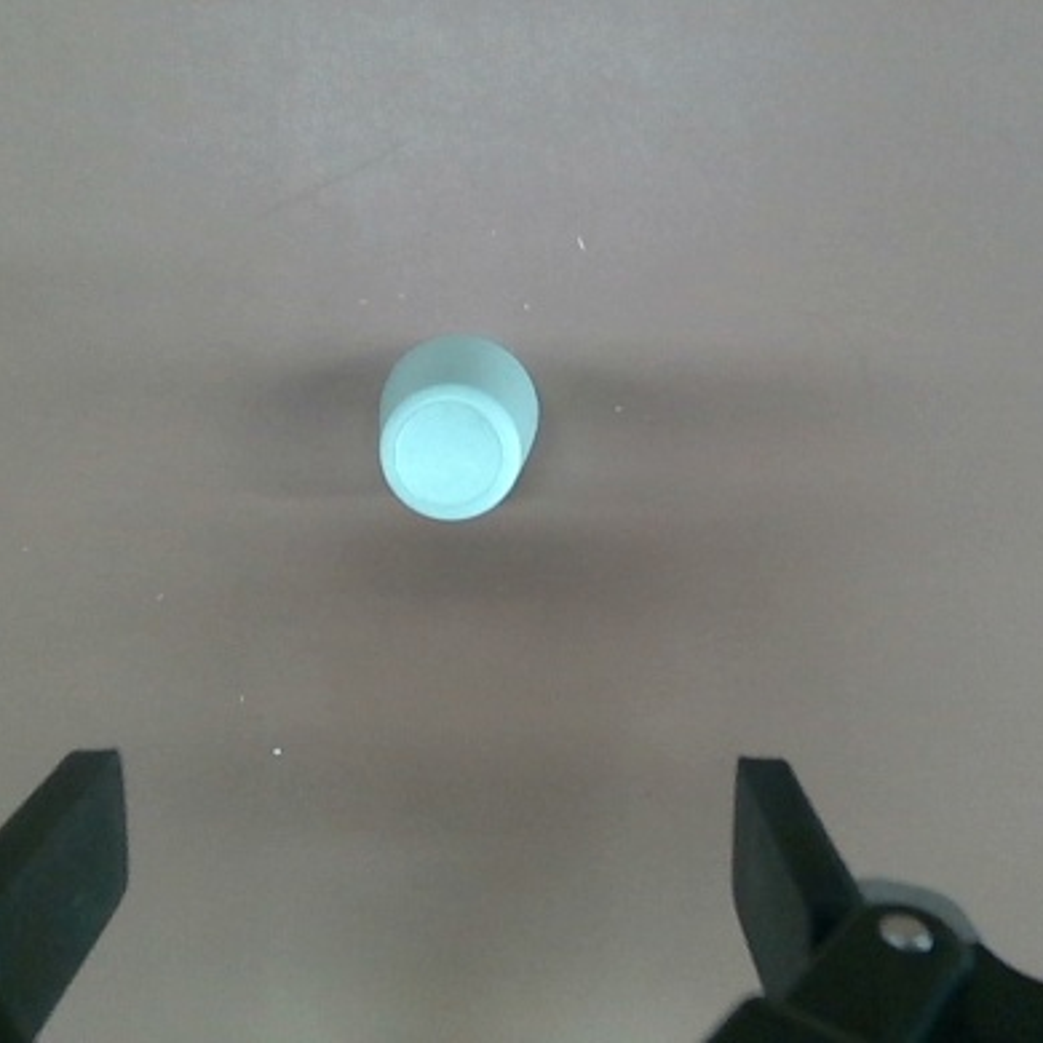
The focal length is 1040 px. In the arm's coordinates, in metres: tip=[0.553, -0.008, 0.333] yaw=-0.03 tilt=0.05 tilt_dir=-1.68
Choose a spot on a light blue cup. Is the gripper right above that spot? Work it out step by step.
Light blue cup: pixel (458, 413)
Going straight down, the gripper lands at: (478, 451)
Gap right in the image: about -0.007 m
Gap up in the image: about 0.016 m
Image right, in the arm's axes = (cos(yaw), sin(yaw)) = (cos(-0.03), sin(-0.03)) = (1.000, -0.030)
Image up, in the arm's axes = (-sin(yaw), cos(yaw)) = (0.030, 1.000)
Move = gap right * image right + gap up * image up = -0.007 * (1.000, -0.030) + 0.016 * (0.030, 1.000) = (-0.007, 0.016) m
Target = tip + move = (0.553, -0.008) + (-0.007, 0.016) = (0.546, 0.008) m
Distance to move = sqrt((-0.007)^2 + 0.016^2) = 0.017 m
Lined up (within 0.02 m)? 0.017 < 0.02, so yes
